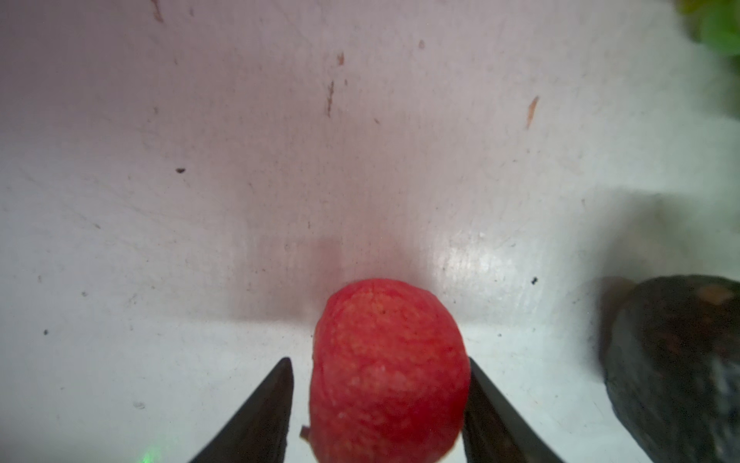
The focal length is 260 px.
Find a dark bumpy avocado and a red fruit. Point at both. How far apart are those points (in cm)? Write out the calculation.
Dark bumpy avocado: at (671, 362), depth ≈ 7.9 cm
Red fruit: at (391, 364), depth ≈ 6.8 cm
Gap across the image ≈ 8.7 cm
Depth gap = 7.9 - 6.8 = 1.1 cm
Straight-line distance = √(gap across the image² + depth gap²) = √(8.7² + 1.1²) = 8.8 cm
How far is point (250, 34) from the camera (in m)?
0.08
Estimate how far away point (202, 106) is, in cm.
8.5
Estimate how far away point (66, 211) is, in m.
0.10
